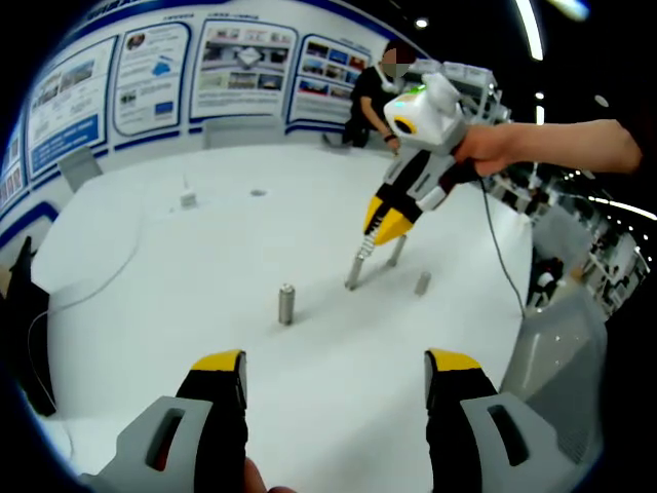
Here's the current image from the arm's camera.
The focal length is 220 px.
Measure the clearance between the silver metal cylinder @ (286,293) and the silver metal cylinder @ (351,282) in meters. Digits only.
0.091
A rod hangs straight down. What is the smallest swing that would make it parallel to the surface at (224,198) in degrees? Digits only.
90
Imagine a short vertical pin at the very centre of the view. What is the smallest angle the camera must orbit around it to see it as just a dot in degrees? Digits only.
55
